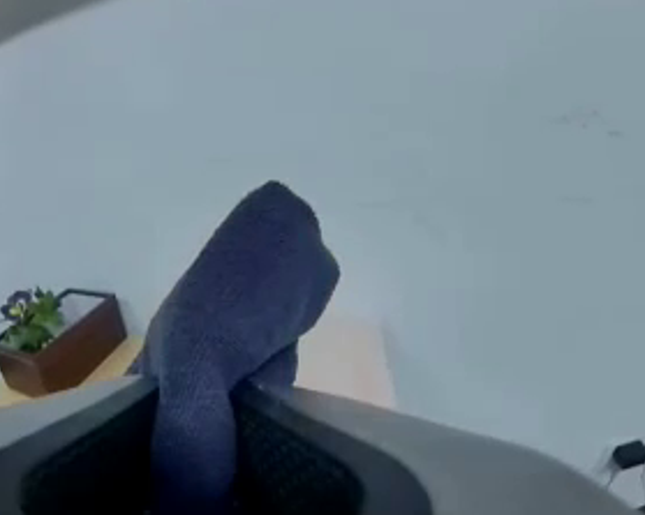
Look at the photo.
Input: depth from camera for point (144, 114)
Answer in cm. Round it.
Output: Somewhere near 43 cm.
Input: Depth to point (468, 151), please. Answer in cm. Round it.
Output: Its depth is about 46 cm.
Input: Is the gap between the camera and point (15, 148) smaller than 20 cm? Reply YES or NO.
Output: NO.
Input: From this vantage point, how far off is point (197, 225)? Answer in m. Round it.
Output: Somewhere near 0.50 m.
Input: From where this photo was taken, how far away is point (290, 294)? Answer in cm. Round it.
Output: The depth is 11 cm.
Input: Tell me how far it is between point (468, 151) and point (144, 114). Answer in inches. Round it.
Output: Just about 18 in.
